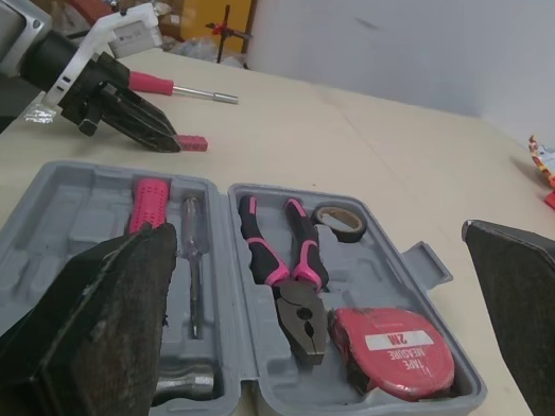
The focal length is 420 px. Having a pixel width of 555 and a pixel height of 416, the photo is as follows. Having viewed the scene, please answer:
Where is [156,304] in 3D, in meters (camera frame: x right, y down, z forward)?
(-0.024, 0.019, 0.085)

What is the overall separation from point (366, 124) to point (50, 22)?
45.1 centimetres

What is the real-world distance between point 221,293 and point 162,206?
91 mm

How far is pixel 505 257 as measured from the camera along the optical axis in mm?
79

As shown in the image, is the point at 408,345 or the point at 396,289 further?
the point at 396,289

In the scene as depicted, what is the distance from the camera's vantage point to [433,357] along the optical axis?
0.709 feet

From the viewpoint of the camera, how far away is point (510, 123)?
2.700ft

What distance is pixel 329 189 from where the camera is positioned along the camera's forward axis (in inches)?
16.45

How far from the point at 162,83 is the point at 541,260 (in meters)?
0.514

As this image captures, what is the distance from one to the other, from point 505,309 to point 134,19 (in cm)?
34.5

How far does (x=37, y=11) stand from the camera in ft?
1.093

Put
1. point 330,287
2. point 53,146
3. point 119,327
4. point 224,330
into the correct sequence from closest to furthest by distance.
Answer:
point 119,327
point 224,330
point 330,287
point 53,146

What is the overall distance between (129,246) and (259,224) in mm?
236

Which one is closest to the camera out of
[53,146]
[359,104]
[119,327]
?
[119,327]

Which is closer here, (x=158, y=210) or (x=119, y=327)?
(x=119, y=327)

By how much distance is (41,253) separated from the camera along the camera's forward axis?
9.36 inches

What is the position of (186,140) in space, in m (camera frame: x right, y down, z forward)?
(-0.089, -0.066, 0.408)

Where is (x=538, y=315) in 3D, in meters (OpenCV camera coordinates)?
(0.045, 0.019, 0.070)

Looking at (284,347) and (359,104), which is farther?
(359,104)

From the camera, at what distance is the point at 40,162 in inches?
12.96

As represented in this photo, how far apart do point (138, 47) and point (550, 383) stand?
366 millimetres

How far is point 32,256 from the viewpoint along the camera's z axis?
0.751 ft

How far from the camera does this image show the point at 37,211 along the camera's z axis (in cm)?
25.6
